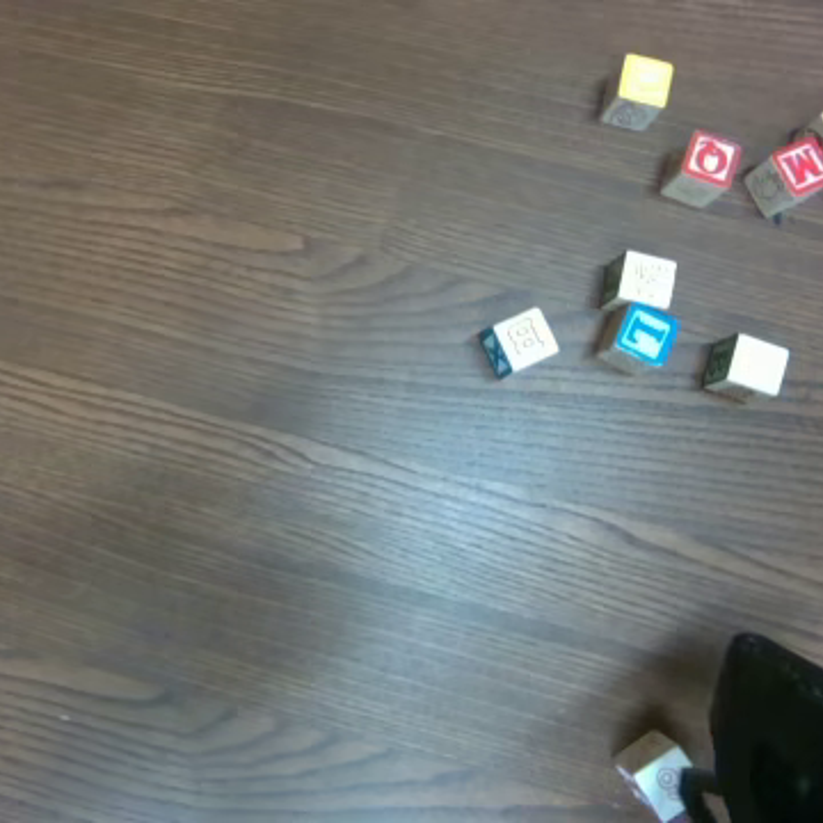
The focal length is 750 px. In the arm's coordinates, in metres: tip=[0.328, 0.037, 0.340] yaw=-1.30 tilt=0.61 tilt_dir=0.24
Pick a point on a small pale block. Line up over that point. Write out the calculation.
Small pale block: at (517, 341)
Where the gripper would land: (297, 561)
Error right in the picture ≈ 0.125 m
Error up in the picture ≈ 0.126 m
Picture right, in the arm's axes = (cos(yaw), sin(yaw)) = (cos(-1.30), sin(-1.30)) = (0.267, -0.964)
Picture up, in the arm's axes = (-sin(yaw), cos(yaw)) = (0.964, 0.267)
Move = error right * picture right + error up * picture up = 0.125 * (0.267, -0.964) + 0.126 * (0.964, 0.267) = (0.155, -0.087) m
Goal = tip + move = (0.328, 0.037) + (0.155, -0.087) = (0.483, -0.050) m
Distance to move = sqrt(0.155^2 + (-0.087)^2) = 0.178 m
Lined up already (within 0.02 m)? 0.178 >= 0.02, so no
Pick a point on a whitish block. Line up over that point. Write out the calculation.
Whitish block: at (746, 362)
Where the gripper would land: (297, 561)
Error right in the picture ≈ 0.259 m
Error up in the picture ≈ 0.116 m
Picture right, in the arm's axes = (cos(yaw), sin(yaw)) = (cos(-1.30), sin(-1.30)) = (0.267, -0.964)
Picture up, in the arm's axes = (-sin(yaw), cos(yaw)) = (0.964, 0.267)
Move = error right * picture right + error up * picture up = 0.259 * (0.267, -0.964) + 0.116 * (0.964, 0.267) = (0.181, -0.219) m
Goal = tip + move = (0.328, 0.037) + (0.181, -0.219) = (0.509, -0.182) m
Distance to move = sqrt(0.181^2 + (-0.219)^2) = 0.284 m
Lined up already (within 0.02 m)? 0.284 >= 0.02, so no
